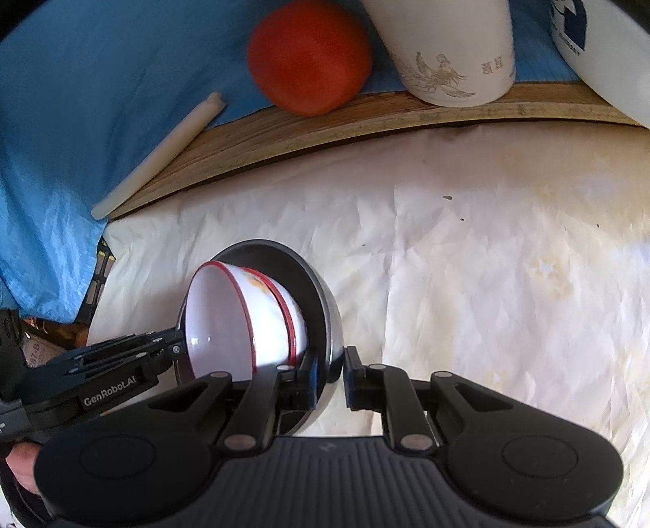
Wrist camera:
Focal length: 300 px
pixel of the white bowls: (x=228, y=321)
